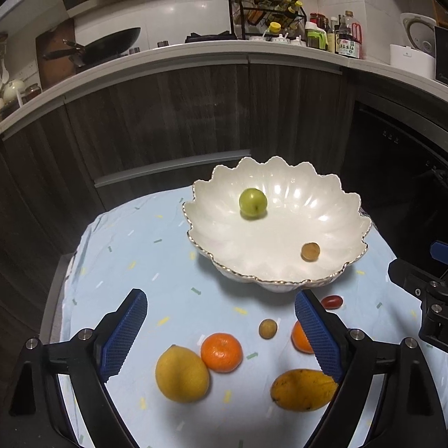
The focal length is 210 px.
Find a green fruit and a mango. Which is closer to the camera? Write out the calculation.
Green fruit: pixel (253, 202), depth: about 34.4 cm
Mango: pixel (303, 389), depth: about 15.2 cm
Comparison: 15.2 < 34.4
Closer to the camera: mango
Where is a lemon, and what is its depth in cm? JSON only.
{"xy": [182, 374], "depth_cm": 16.2}
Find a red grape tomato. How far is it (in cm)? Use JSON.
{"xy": [332, 302], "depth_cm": 23.8}
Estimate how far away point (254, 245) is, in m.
0.33
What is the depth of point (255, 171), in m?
0.39
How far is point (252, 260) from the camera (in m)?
0.30
